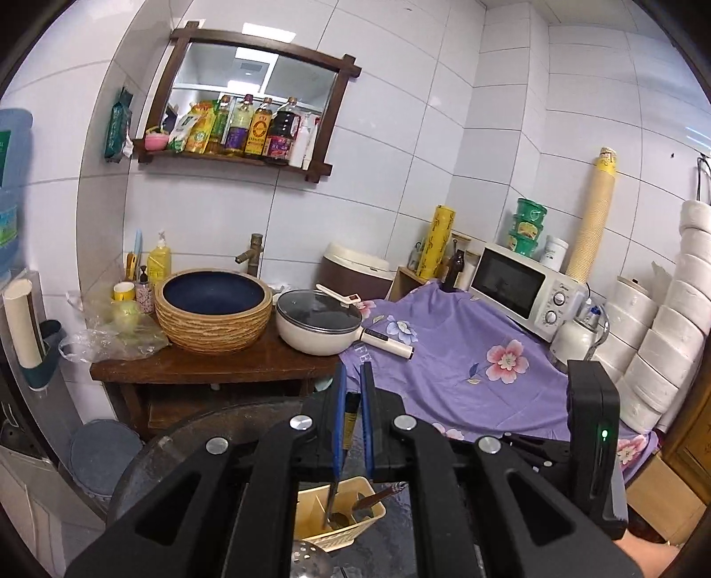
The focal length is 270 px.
[request] What distance separates point 280,116 from the camera in mm?
[reply] around 759mm
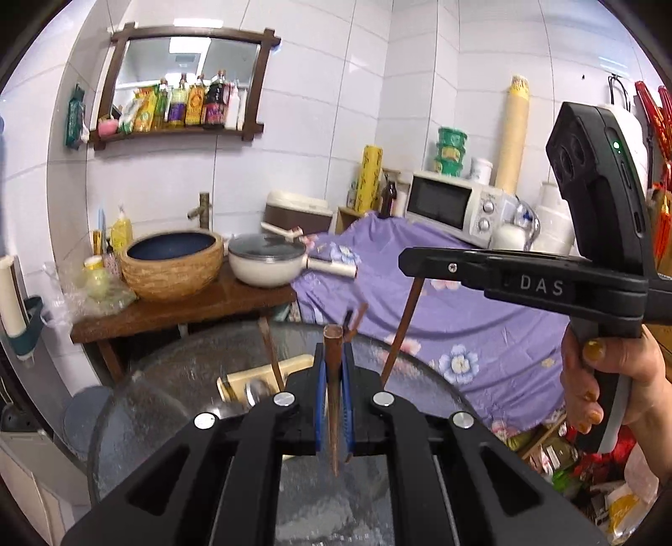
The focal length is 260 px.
[request] What distance separates point 405,133 from the camera in mm?
[reply] around 1189mm
